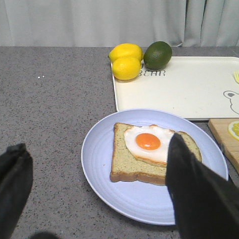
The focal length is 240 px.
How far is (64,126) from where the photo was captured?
47.3 cm

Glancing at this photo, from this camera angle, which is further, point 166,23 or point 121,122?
point 166,23

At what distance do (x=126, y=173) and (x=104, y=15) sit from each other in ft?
1.640

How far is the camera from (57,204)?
351 millimetres

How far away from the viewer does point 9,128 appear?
0.459 m

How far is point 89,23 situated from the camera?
0.703m

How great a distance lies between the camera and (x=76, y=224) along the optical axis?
1.090 ft

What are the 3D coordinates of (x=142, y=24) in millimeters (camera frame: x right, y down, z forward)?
(68, -284, 727)

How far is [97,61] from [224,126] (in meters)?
0.374

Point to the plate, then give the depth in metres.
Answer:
(105, 170), 0.396 metres

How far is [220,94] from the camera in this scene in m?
0.581

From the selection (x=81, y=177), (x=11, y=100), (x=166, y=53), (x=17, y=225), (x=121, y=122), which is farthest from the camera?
(x=166, y=53)

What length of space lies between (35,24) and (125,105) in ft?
1.263

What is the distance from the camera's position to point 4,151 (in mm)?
415

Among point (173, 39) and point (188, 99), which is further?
point (173, 39)

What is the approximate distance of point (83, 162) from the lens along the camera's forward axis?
1.223 ft

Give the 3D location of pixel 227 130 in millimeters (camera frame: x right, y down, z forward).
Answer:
(198, 19, 466)

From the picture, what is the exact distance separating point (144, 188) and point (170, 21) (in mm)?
537
